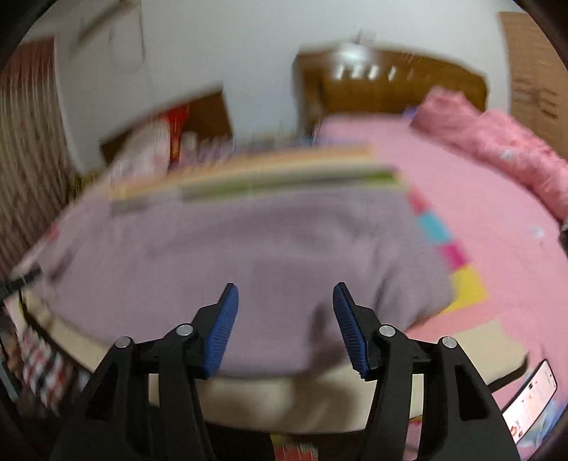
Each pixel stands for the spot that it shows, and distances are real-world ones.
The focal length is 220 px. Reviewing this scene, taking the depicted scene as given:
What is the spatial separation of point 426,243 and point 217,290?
7.57 inches

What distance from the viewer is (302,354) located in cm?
12.3

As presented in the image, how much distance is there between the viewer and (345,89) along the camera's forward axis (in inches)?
47.44

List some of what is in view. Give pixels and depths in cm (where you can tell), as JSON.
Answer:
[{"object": "pants", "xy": [249, 255], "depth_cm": 19.8}, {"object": "lit phone", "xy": [533, 401]}]

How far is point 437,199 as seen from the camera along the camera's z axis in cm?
40.0

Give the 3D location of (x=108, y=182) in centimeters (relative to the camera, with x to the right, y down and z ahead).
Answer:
(-134.6, -39.5, 124.0)

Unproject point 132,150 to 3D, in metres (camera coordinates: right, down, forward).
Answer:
(-1.128, -0.619, 1.249)

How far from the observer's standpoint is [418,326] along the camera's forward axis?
14.3 cm

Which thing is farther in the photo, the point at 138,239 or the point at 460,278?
the point at 138,239

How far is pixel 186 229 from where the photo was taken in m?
0.258

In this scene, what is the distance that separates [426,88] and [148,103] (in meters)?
2.252

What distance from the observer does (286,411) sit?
111mm

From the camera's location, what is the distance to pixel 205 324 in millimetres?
78

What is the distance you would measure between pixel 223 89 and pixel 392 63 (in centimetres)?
128.7

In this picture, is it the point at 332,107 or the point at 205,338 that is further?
the point at 332,107

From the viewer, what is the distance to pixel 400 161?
23.70 inches

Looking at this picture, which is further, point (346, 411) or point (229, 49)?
point (229, 49)

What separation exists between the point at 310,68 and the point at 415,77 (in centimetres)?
78.9
